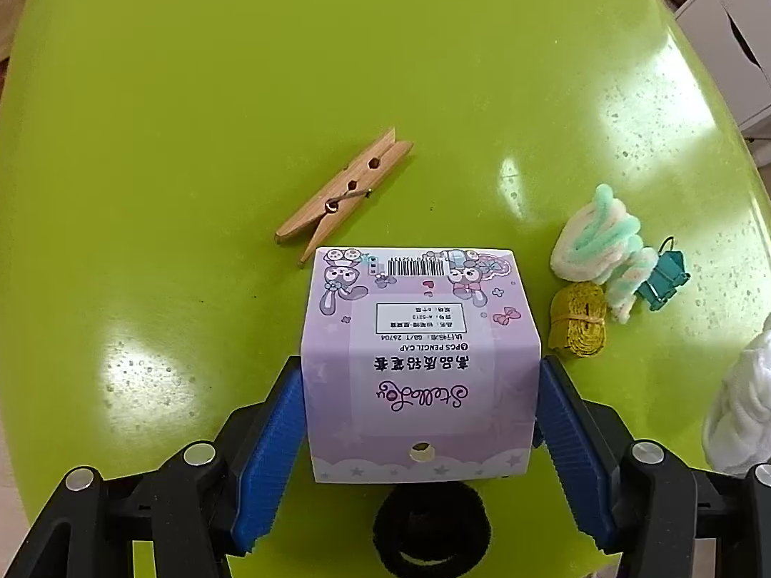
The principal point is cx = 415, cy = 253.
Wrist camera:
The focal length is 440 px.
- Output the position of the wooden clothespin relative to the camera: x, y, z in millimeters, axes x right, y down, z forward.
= [-29, -20, 144]
